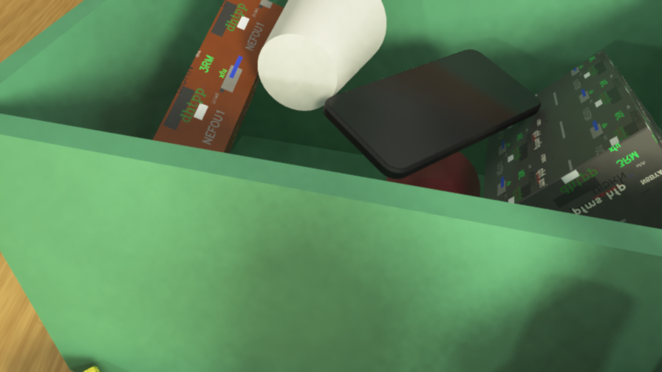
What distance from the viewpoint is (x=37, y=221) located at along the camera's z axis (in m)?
0.314

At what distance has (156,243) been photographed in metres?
0.296

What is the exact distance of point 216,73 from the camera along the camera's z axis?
377 mm

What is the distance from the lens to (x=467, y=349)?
0.918 ft

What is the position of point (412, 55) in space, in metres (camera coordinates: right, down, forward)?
(0.069, -0.110, 0.511)

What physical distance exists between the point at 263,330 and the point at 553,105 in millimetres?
237

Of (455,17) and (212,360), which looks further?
(455,17)

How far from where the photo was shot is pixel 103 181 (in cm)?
27.6

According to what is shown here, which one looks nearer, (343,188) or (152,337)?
(343,188)

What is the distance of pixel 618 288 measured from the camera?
8.96 inches

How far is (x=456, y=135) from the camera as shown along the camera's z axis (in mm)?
365

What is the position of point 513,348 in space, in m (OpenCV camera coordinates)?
(0.082, 0.072, 0.269)

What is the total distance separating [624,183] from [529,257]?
0.340 ft

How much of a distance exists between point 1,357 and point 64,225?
0.651ft

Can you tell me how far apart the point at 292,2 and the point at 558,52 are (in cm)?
22.0

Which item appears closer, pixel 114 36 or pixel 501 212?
pixel 501 212

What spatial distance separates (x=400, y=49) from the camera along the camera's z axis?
511 mm
